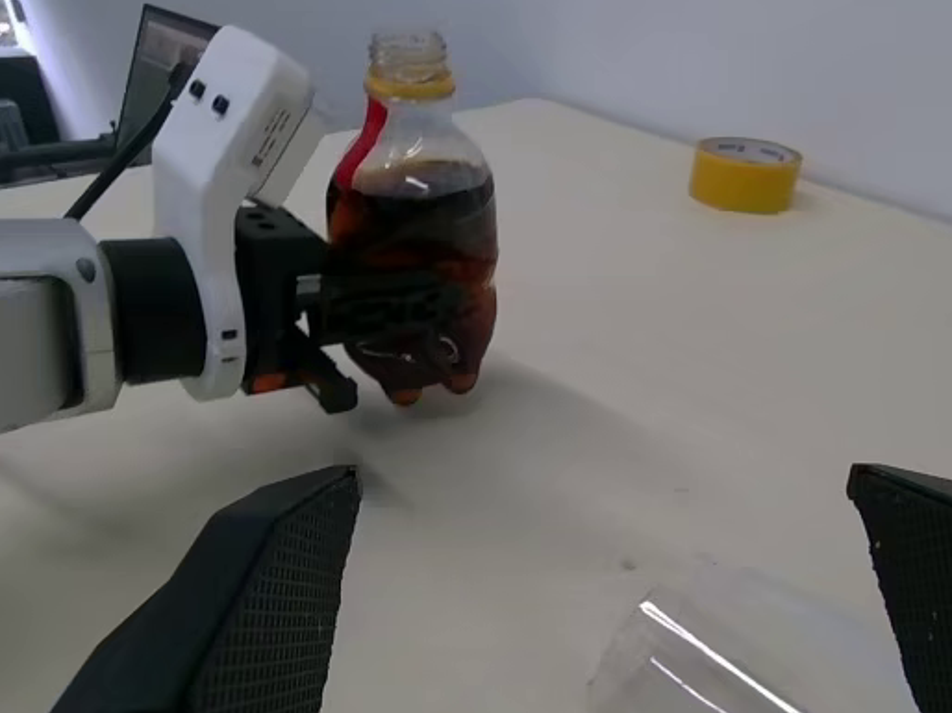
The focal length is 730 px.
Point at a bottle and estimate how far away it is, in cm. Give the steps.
Position in the image: (412, 191)
Edges: (407, 404), (417, 32)
Apparent size = sqrt((417 - 407)^2 + (404 - 32)^2) = 372 px
Physical size: about 15.1 cm
Distance from the camera = focal length * physical size / apparent size = 730 * 15.1 / 372 = 29.6 cm
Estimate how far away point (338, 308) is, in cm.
27.2
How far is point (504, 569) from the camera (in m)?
0.26
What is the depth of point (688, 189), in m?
0.62
